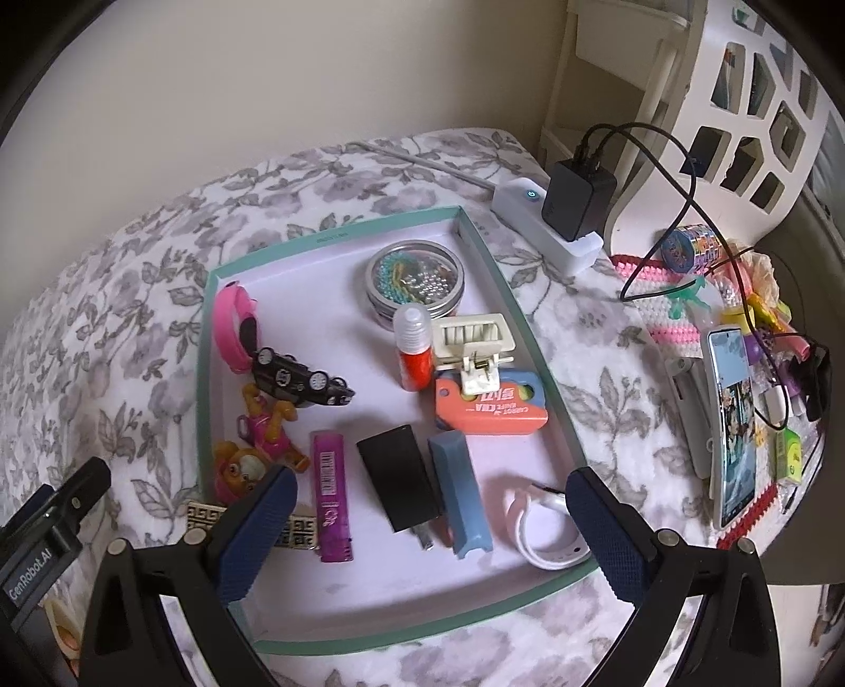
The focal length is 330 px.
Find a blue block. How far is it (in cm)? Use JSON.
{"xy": [460, 492], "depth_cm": 15.2}
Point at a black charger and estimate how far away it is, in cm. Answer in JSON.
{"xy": [571, 204], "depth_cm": 21.9}
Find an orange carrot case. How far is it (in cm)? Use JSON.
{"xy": [491, 410], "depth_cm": 19.1}
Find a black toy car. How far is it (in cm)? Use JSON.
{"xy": [299, 381], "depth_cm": 18.7}
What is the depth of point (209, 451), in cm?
17.9
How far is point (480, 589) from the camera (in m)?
0.165
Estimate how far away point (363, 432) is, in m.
0.206
